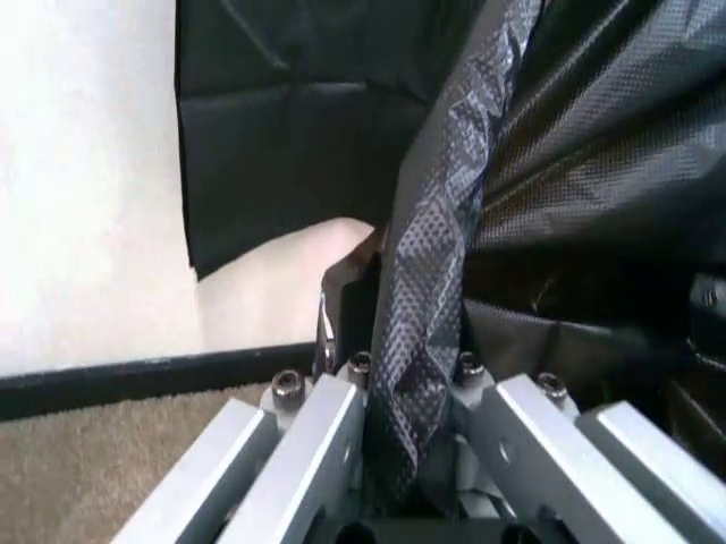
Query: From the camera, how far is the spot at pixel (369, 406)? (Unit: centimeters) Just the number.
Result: 9.1
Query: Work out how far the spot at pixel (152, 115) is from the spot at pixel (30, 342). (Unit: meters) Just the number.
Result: 0.227
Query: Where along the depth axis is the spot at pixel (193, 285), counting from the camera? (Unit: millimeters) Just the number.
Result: 391
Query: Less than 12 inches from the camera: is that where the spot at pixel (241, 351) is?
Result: No
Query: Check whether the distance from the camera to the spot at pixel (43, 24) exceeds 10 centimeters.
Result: Yes
